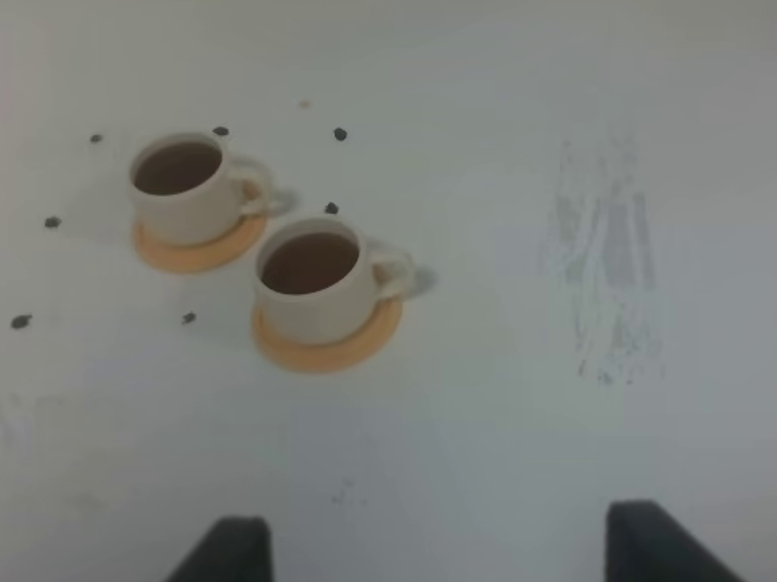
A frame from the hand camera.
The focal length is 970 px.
Query: Would the white teacup seen at [304, 314] make it through a 24 millimeters-wide passage? Yes or no?
Result: No.
Query: Pick the nearer of the white teacup seen at [304, 314] and the beige saucer seen at [169, 258].
Result: The white teacup, by the look of it.
